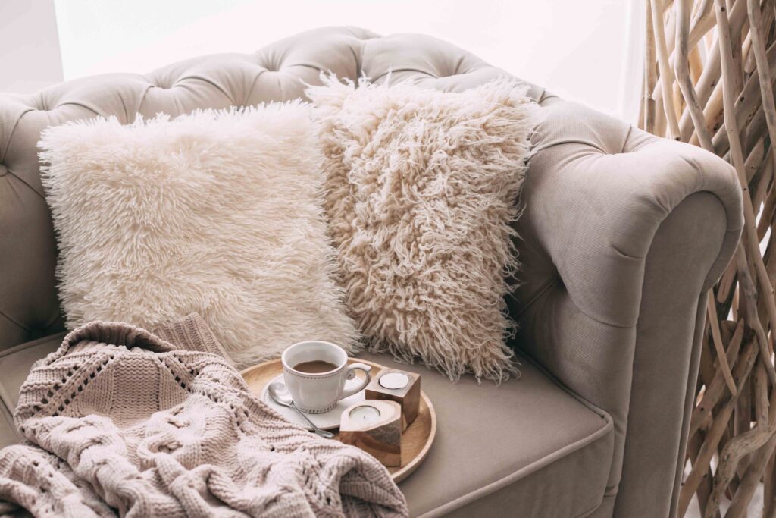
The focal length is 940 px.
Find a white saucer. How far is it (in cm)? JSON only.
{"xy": [316, 419], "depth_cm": 128.1}
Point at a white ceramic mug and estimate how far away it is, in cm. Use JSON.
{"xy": [322, 382], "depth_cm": 125.6}
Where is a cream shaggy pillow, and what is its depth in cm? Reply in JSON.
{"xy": [197, 225], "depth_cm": 146.0}
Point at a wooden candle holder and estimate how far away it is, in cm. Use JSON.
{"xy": [374, 429], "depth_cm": 119.3}
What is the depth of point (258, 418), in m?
1.224
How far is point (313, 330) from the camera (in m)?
1.494
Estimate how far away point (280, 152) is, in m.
1.550
